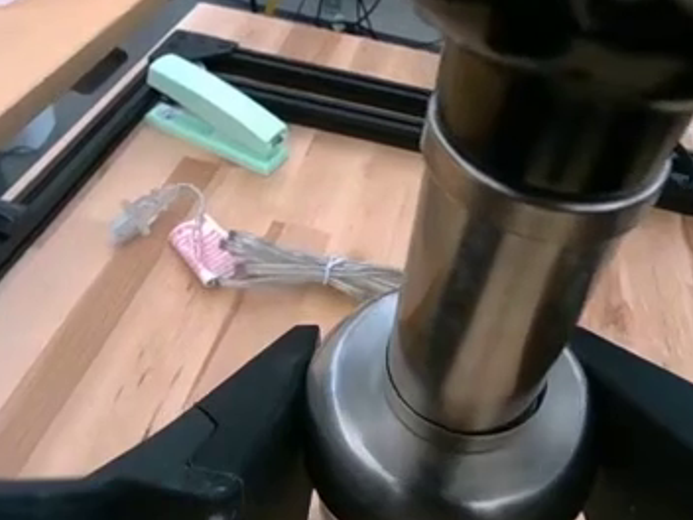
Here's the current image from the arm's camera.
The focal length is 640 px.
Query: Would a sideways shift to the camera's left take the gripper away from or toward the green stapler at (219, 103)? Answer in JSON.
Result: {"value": "toward"}
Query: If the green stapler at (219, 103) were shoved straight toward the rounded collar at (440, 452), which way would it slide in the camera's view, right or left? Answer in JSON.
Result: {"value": "right"}
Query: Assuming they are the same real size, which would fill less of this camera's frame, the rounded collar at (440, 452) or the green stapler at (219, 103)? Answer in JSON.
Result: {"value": "the green stapler"}
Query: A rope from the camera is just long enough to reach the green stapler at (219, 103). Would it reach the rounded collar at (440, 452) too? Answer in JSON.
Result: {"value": "yes"}
